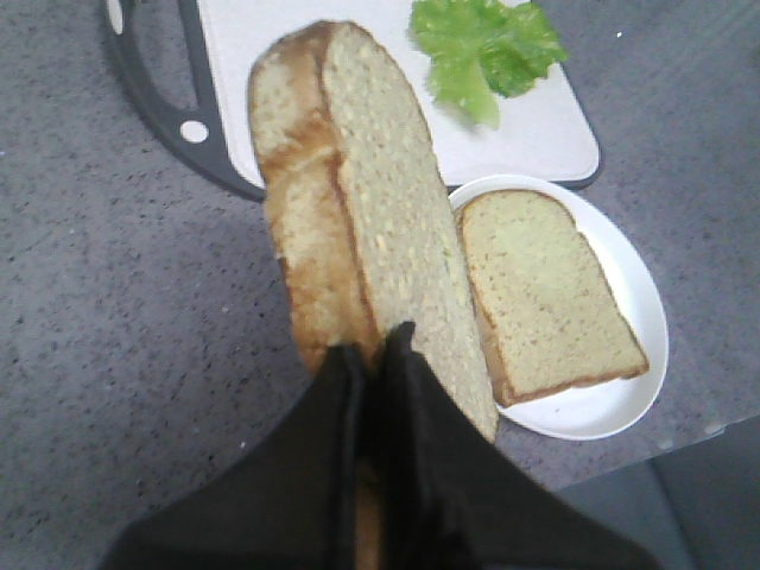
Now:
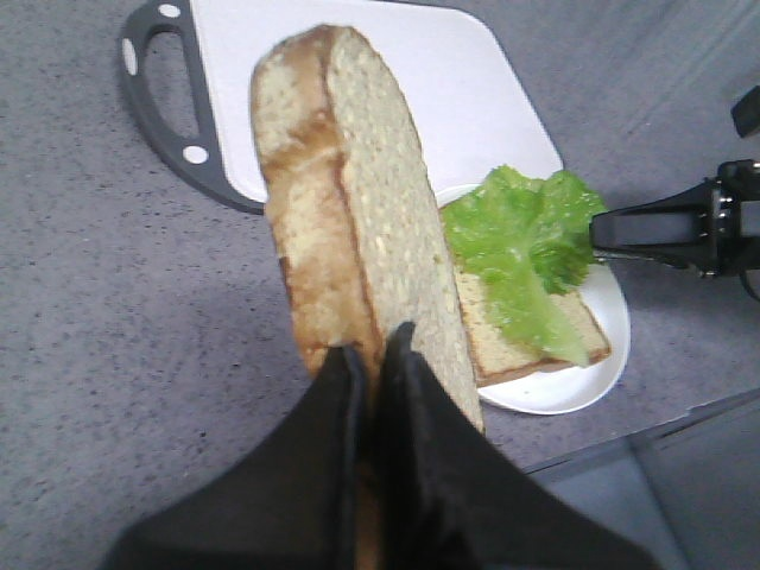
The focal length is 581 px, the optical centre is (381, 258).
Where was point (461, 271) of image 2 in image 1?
[490, 276]
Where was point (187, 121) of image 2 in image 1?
[183, 89]
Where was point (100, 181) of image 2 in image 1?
[85, 160]
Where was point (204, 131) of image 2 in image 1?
[204, 102]
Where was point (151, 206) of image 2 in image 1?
[145, 191]
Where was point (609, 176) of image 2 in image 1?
[647, 162]
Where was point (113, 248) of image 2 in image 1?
[103, 242]
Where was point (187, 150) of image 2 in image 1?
[184, 126]
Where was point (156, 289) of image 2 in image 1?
[152, 291]
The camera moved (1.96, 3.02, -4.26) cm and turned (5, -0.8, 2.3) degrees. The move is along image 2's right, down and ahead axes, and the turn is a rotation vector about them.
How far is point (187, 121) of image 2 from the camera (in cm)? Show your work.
Match in image 1: (183, 89)
Lens distortion: small
With the camera's turn undone = (183, 89) rotated by (-5, 0.8, -2.3) degrees = (191, 151)
Parallax in y = 151 − 121 = 30 px
Pixels from centre = 151 − 258 = -107 px
Depth = (focal length × move down − pixels from centre × move ahead) ÷ parallax = (581 × 3.02 − (-107) × (-4.26)) ÷ 30 = (1754.62 − 455.82) ÷ 30 = 1298.8 ÷ 30 = 43.3 cm
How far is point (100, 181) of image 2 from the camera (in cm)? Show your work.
Match in image 1: (85, 160)
Lens distortion: small
With the camera's turn undone = (85, 160) rotated by (-5, 0.8, -2.3) degrees = (95, 224)
Parallax in y = 224 − 181 = 43 px
Pixels from centre = 224 − 258 = -34 px
Depth = (focal length × move down − pixels from centre × move ahead) ÷ parallax = (581 × 3.02 − (-34) × (-4.26)) ÷ 43 = (1754.62 − 144.84) ÷ 43 = 1609.78 ÷ 43 = 37.4 cm
